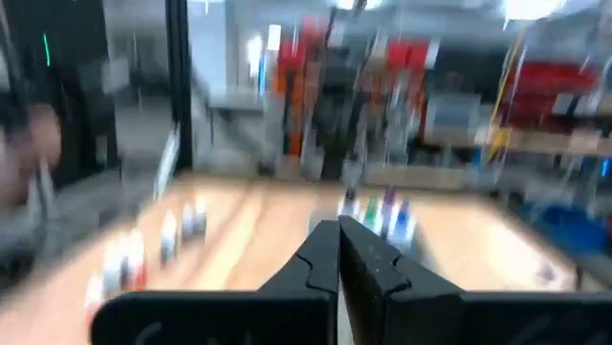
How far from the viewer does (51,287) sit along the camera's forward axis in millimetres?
355

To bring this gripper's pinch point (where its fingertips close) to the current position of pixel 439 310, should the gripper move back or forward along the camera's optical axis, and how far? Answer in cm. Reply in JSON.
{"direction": "back", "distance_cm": 7.1}

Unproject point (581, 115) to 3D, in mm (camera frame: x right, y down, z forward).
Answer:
(2675, -570, 2980)

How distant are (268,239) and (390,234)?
8.72 inches

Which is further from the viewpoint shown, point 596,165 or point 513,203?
point 596,165

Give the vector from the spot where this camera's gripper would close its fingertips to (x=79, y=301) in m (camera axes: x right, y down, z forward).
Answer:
(-0.262, 0.122, 0.229)

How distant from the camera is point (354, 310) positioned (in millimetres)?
84

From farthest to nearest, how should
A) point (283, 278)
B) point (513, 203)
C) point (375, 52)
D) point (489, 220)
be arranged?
point (375, 52), point (513, 203), point (489, 220), point (283, 278)

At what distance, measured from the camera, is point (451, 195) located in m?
0.730

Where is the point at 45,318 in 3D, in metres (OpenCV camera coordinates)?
(-0.267, 0.147, 0.313)

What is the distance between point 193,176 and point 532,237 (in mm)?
716

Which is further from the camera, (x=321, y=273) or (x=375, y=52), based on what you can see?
(x=375, y=52)

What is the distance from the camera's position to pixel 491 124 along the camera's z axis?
2300mm

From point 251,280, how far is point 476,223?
442 millimetres

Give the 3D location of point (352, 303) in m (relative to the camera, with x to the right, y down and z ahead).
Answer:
(0.012, 0.035, 0.083)

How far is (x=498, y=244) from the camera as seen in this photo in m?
0.516

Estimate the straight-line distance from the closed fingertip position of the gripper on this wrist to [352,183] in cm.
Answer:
63.3

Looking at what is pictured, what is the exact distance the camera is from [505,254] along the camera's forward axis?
487 millimetres

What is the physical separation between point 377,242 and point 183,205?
57.5 cm

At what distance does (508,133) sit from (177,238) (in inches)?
96.57

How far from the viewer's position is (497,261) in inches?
18.38

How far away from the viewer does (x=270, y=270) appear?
1.358 feet

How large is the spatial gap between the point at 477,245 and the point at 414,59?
1958mm

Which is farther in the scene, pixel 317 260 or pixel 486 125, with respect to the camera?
pixel 486 125

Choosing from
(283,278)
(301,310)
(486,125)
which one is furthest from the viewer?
(486,125)

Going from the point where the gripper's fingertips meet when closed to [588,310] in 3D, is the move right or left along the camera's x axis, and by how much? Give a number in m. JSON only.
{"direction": "right", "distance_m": 0.021}

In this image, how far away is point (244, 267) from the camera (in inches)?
16.34
